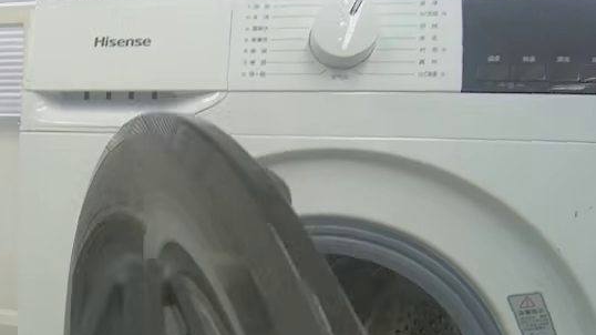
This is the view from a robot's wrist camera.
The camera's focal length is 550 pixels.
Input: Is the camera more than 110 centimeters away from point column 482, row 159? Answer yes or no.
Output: no
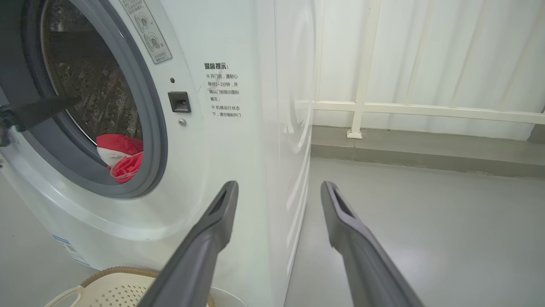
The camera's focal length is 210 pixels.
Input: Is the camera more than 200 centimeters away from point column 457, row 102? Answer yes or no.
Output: no
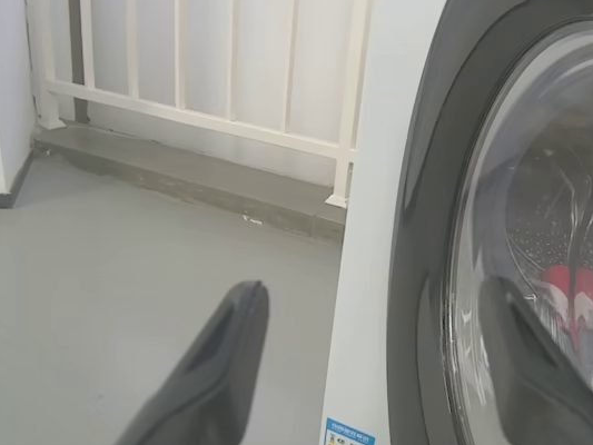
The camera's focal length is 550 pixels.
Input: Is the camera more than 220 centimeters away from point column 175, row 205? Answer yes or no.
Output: no
